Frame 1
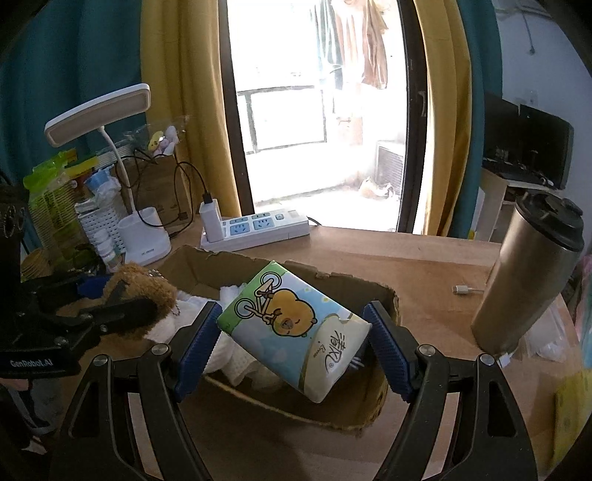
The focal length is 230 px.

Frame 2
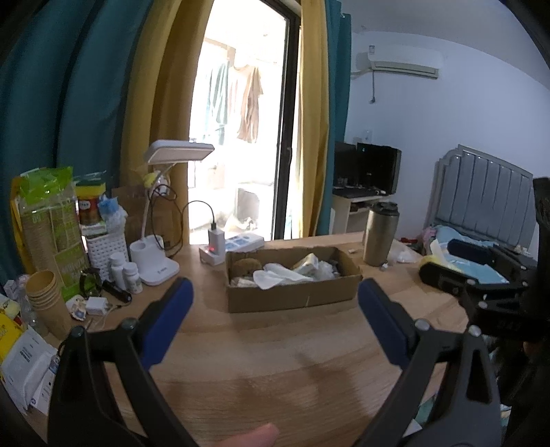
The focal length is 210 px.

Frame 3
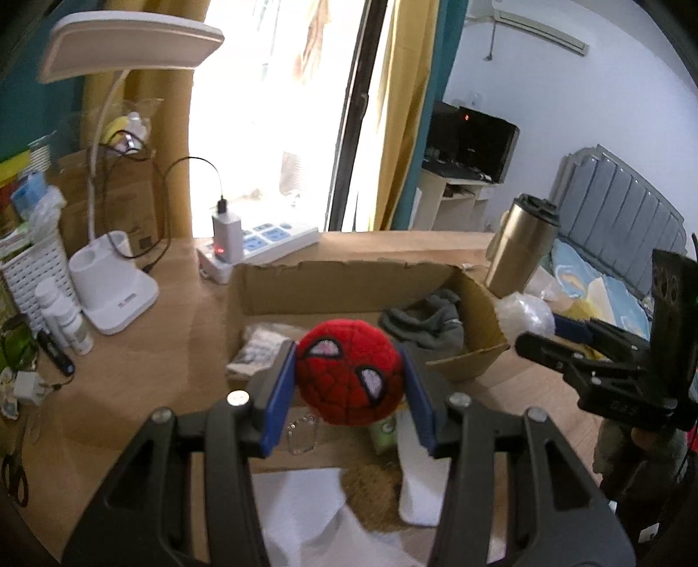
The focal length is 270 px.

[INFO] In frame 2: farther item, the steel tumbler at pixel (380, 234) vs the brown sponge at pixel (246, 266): steel tumbler
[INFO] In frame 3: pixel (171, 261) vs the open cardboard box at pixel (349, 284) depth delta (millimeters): 47
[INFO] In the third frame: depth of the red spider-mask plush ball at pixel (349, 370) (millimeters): 100
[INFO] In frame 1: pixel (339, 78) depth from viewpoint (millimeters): 1107
